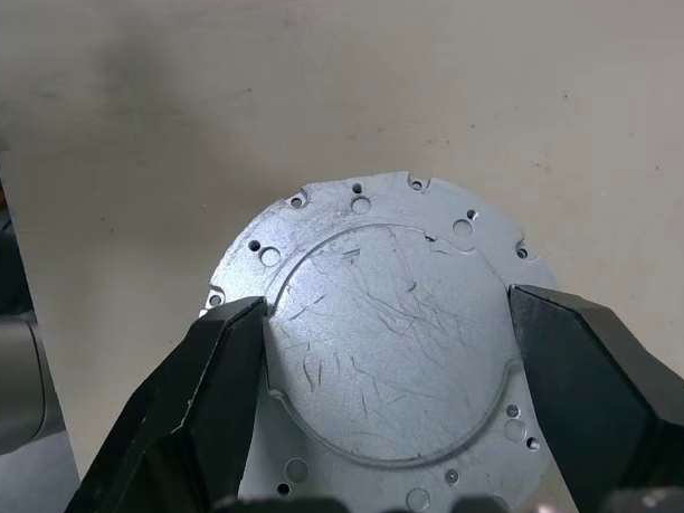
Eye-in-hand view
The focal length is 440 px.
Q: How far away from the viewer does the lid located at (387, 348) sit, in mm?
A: 96 mm.
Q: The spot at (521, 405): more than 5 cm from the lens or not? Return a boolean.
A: True
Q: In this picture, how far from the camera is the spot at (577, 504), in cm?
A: 7.6 cm.
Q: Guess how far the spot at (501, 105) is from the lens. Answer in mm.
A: 148 mm.
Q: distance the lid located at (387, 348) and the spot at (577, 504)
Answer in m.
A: 0.043 m.
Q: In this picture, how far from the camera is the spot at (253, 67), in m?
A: 0.146 m.
